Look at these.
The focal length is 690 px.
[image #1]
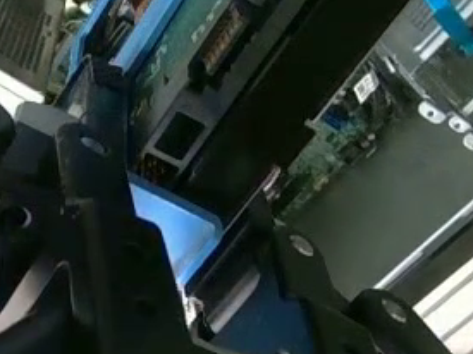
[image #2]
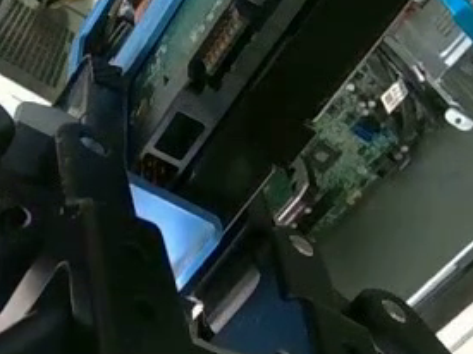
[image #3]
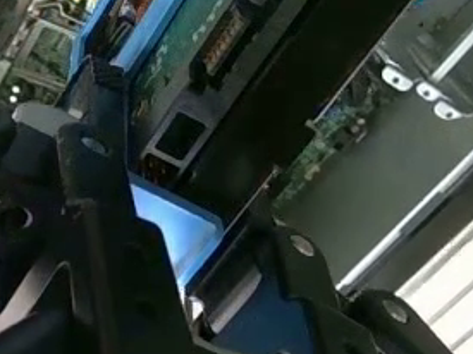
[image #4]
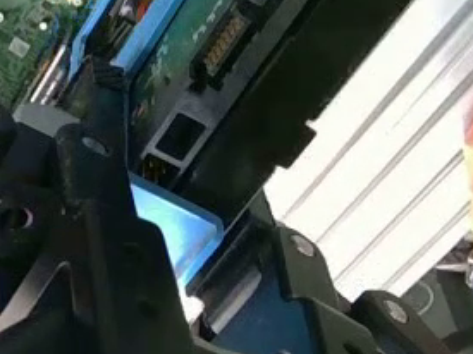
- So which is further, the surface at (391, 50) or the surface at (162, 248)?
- The surface at (391, 50)
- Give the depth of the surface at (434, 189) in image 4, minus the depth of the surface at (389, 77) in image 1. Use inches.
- 4.6 inches
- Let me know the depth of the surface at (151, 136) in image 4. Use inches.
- 5.0 inches
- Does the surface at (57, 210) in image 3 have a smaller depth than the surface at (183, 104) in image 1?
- Yes
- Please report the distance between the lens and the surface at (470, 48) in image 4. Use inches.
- 20.7 inches
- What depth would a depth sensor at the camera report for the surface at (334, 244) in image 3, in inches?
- 18.0 inches
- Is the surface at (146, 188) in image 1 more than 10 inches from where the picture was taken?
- No
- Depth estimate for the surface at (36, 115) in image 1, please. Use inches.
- 4.7 inches
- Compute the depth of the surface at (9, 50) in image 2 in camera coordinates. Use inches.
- 14.4 inches
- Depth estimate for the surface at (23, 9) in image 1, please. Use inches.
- 16.4 inches
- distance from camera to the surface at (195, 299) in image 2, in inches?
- 5.3 inches
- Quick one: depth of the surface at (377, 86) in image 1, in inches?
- 18.2 inches
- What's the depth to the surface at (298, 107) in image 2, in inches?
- 5.1 inches
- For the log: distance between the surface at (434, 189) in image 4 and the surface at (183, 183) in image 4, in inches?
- 19.0 inches
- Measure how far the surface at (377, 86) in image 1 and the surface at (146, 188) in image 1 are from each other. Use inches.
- 14.0 inches
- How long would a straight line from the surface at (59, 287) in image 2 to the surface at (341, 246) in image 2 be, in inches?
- 18.7 inches
